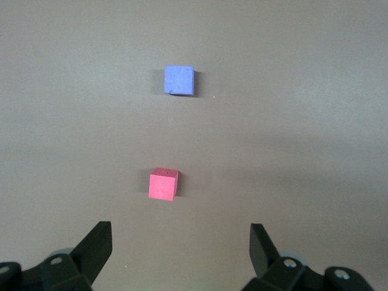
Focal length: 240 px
Give me the depth of the pinkish-red cube at (163, 183). [centimeters] Digits only.
55.4
Edge to edge, how wide is the pinkish-red cube at (163, 183) in centimeters? Digits only.
6.6
Report the point-to-point distance between the purple cube at (179, 80) and the pinkish-red cube at (163, 183). [centimeters] Digits only.
23.8
